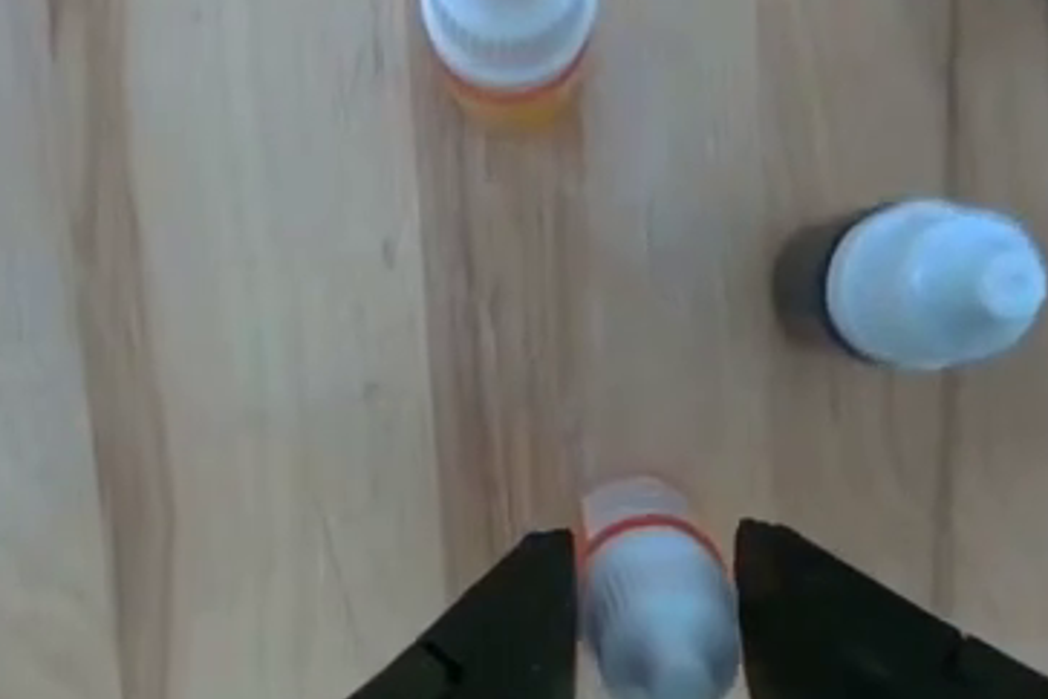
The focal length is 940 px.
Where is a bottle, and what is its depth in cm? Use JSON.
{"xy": [910, 284], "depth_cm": 8.6}
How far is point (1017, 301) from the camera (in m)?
0.08
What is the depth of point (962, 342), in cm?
8.4
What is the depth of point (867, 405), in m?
0.13
